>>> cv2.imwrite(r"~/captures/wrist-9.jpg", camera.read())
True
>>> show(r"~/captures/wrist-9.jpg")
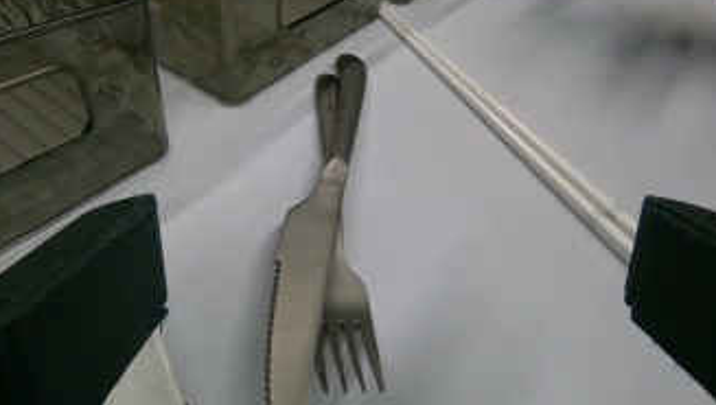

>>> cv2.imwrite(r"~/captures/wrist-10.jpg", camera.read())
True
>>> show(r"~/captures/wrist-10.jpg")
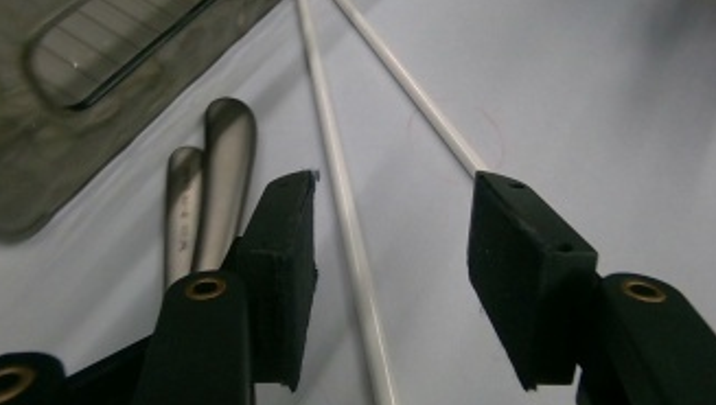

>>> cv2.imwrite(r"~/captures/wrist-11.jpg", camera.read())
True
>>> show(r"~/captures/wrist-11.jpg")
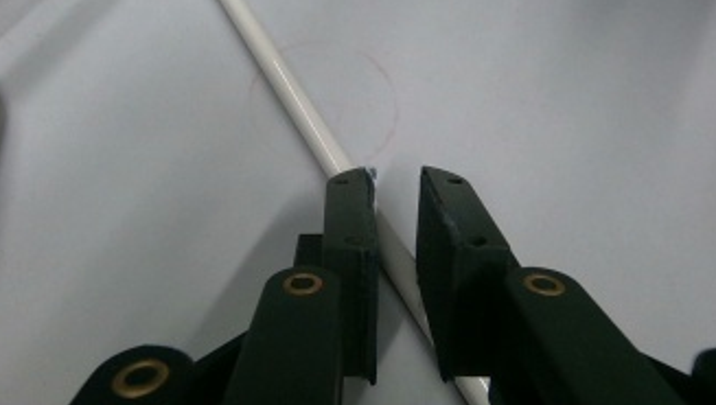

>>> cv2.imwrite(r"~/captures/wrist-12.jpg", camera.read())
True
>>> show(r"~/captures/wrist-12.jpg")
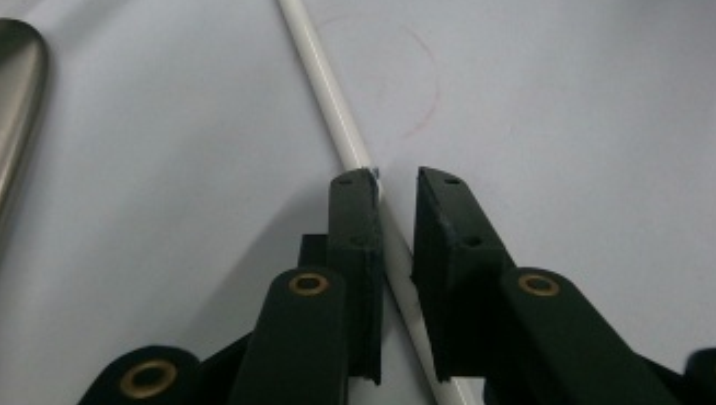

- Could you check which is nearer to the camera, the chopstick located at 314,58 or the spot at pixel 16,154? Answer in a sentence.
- It looks like the spot at pixel 16,154 is nearer.
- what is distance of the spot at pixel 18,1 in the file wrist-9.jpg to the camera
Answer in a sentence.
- It's about 238mm away.
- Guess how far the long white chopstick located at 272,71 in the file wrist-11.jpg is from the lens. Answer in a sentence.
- The depth is 126mm.
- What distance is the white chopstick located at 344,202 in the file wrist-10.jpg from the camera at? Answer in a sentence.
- It's roughly 167mm from the lens.
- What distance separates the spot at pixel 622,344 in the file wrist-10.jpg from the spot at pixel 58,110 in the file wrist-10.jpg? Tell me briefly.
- About 137mm apart.
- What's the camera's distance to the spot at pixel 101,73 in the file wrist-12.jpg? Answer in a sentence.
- It's roughly 115mm from the lens.
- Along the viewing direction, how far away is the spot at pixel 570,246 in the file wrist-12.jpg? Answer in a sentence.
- That's 119mm.
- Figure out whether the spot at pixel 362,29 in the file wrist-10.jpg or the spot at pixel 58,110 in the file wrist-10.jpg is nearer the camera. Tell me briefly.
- Closer: the spot at pixel 58,110 in the file wrist-10.jpg
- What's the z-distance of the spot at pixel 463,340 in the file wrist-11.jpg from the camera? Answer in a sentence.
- It's roughly 73mm from the lens.
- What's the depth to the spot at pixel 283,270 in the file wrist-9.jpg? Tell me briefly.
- Maybe 165mm.
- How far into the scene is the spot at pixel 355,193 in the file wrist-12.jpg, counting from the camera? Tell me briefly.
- Somewhere near 87mm.
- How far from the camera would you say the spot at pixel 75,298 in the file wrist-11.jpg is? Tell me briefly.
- 102mm from the camera.
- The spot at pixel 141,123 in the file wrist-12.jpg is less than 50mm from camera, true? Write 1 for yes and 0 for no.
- 0
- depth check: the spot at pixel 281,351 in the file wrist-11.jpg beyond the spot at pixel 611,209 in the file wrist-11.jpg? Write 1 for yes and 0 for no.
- 0
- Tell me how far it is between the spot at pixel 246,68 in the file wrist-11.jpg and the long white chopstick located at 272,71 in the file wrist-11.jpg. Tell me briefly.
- Around 7mm, point to point.
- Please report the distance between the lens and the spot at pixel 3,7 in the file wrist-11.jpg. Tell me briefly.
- Depth: 121mm.
